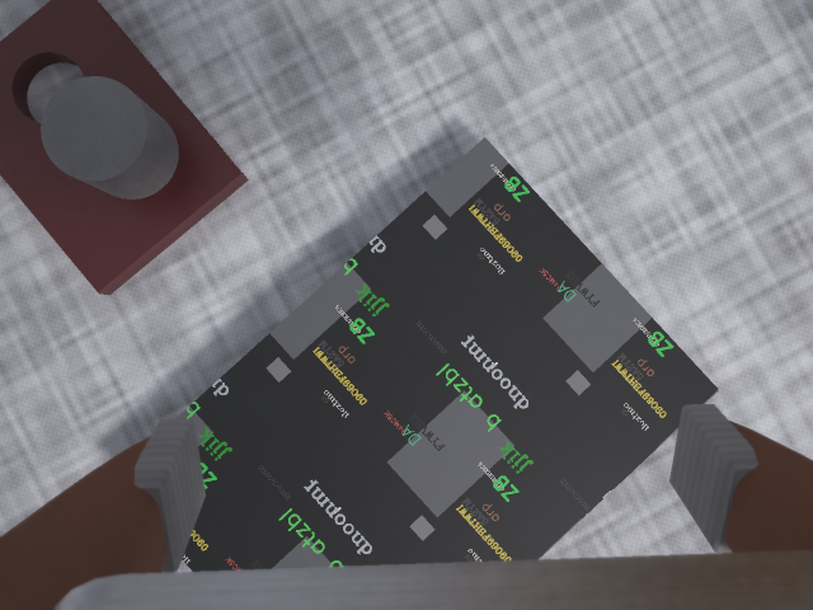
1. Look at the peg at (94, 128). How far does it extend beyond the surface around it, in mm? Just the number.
30
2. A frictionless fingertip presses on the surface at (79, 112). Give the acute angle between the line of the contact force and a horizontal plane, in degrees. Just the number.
90
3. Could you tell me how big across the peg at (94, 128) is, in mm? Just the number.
34
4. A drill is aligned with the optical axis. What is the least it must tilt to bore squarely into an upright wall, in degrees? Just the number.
88
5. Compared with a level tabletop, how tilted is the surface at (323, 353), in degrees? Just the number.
0
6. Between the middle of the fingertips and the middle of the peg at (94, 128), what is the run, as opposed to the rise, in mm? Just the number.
137
